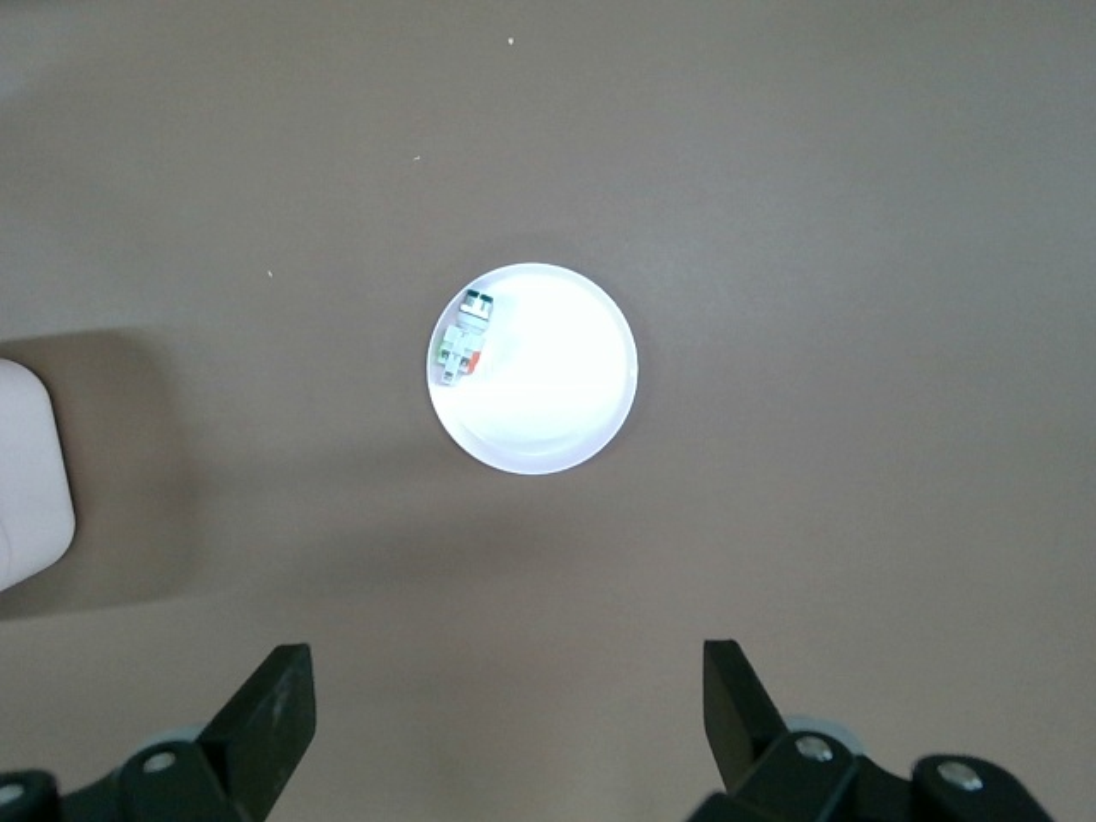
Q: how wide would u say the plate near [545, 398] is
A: That'd be about 7.2 in.
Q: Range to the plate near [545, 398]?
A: The camera is 23.5 in from the plate near [545, 398].
